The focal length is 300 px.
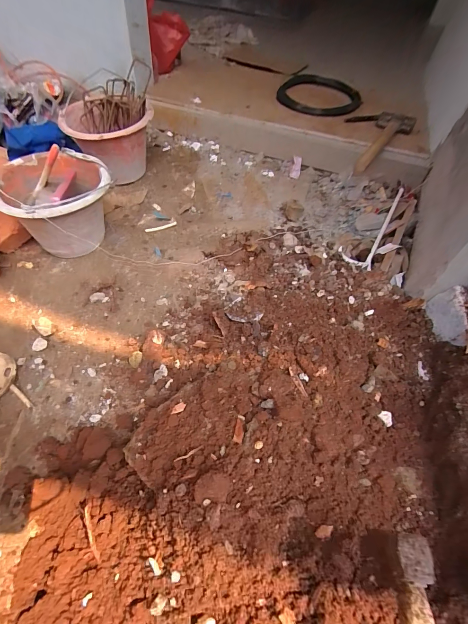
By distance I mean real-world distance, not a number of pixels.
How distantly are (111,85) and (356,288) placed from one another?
35.07 inches

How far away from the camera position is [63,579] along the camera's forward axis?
342mm

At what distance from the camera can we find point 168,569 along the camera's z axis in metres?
0.298

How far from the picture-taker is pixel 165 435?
16.05 inches

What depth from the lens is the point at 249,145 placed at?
1.007 metres

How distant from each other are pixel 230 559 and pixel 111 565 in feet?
0.500

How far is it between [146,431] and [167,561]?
6.35 inches

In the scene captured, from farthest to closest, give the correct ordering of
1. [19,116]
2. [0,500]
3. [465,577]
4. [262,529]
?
[19,116], [0,500], [465,577], [262,529]

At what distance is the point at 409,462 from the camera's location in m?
0.466

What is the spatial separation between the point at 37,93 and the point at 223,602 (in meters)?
1.234

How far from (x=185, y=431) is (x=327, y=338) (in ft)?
0.900

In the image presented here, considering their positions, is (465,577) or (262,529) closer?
(262,529)

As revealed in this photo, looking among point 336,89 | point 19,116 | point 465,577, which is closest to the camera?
point 465,577

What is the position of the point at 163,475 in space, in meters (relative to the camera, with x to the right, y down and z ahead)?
(-0.090, 0.208, 0.367)

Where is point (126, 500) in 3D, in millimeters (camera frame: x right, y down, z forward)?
(-146, 255, 387)

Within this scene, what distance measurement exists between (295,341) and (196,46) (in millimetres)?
1433

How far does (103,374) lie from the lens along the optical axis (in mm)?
572

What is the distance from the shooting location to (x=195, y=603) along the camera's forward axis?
0.279m

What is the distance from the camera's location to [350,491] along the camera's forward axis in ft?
1.334

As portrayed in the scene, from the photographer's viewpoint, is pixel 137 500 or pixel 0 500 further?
pixel 0 500

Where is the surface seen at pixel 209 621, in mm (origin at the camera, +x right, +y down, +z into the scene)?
(-23, 296, 271)

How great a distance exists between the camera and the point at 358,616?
0.316 m

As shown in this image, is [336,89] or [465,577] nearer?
[465,577]
